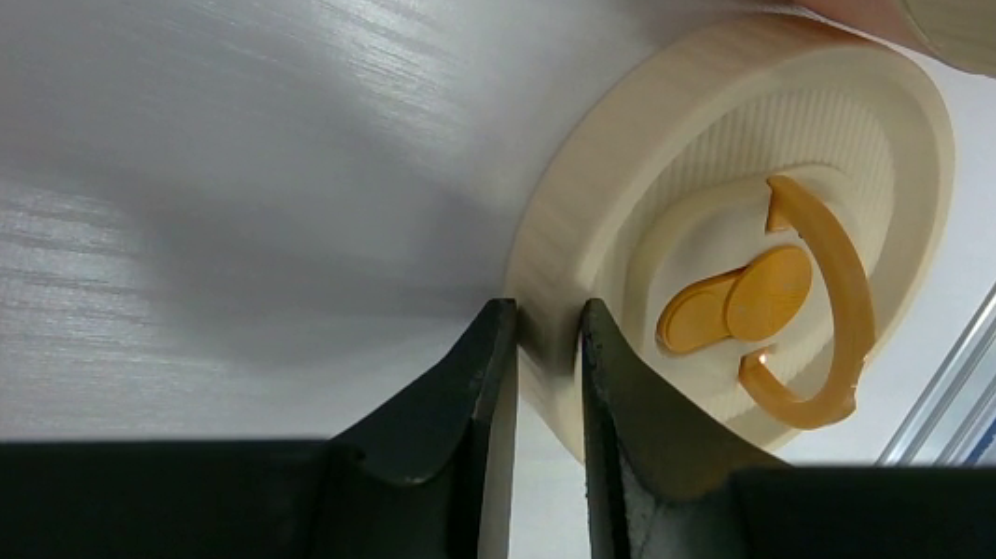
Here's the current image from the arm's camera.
the yellow-orange tab handle near [855, 330] distance to camera: 0.15 m
the yellow-orange tab handle near [855, 330] side relative to gripper (left/right): Right
